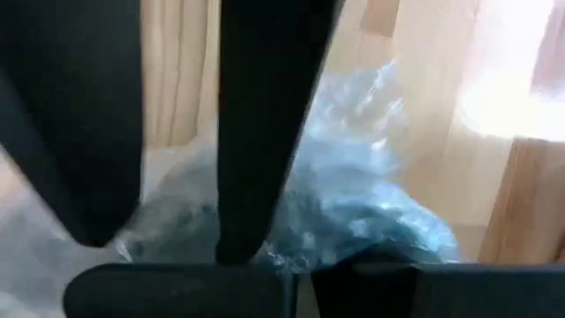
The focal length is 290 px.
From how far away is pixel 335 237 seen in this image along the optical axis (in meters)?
0.07

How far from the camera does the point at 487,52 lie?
0.14 meters

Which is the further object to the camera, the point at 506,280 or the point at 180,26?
the point at 180,26

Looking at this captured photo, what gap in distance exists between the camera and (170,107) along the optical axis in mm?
128

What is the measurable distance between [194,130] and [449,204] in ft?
0.47

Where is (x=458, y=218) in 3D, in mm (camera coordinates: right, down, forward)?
(100, 33, 162)

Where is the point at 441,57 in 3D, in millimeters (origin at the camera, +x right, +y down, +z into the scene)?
(78, -50, 138)

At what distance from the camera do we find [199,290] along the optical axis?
35mm

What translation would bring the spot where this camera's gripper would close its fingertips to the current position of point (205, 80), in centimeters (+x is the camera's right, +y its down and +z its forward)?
(-4.5, -5.4, 1.8)

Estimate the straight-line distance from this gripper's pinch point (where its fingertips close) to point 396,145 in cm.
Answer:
6.5

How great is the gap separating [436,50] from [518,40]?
1.73 inches

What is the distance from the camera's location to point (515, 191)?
0.533 ft

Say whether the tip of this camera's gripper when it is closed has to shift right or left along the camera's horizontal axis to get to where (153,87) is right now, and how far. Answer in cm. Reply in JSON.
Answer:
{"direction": "left", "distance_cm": 6.8}

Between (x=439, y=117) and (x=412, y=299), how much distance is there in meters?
0.13

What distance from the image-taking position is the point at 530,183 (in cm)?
16.2

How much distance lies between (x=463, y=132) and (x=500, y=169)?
3.4 centimetres

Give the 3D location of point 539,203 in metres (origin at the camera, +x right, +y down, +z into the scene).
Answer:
(0.151, 0.026, 0.167)

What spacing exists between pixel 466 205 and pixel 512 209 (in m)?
0.03

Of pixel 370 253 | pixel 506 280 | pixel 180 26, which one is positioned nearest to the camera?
pixel 506 280

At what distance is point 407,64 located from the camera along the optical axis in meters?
0.14

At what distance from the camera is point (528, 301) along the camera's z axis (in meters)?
0.04

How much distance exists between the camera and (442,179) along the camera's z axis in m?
0.15

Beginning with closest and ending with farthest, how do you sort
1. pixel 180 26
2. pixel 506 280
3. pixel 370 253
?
pixel 506 280 < pixel 370 253 < pixel 180 26

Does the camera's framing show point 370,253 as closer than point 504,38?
Yes

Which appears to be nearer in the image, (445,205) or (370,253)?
(370,253)

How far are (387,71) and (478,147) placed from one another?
68mm

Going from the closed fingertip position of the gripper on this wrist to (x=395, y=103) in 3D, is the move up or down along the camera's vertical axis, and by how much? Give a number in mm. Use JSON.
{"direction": "up", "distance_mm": 46}
